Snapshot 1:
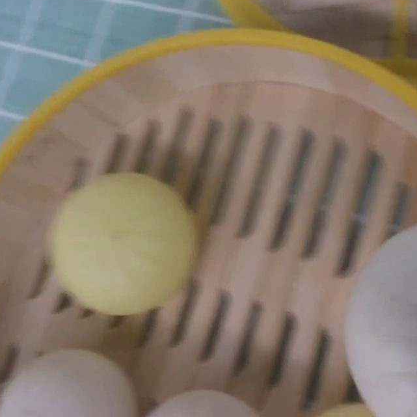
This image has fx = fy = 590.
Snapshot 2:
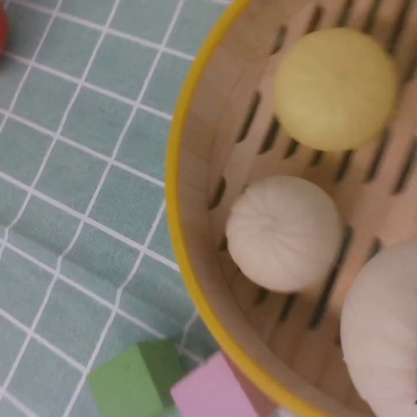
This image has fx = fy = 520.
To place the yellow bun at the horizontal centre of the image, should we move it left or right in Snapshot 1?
right
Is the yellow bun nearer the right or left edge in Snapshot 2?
right
